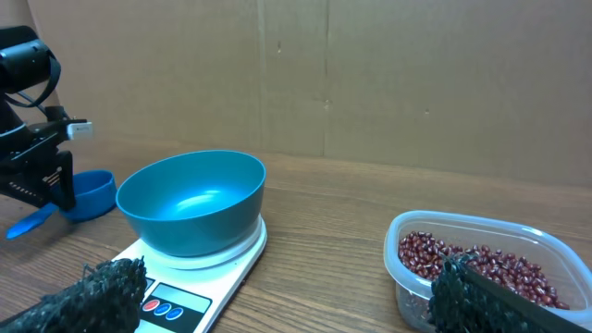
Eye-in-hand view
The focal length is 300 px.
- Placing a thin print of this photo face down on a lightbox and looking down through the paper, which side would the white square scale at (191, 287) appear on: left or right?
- Right
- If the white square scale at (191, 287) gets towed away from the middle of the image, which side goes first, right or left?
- Left
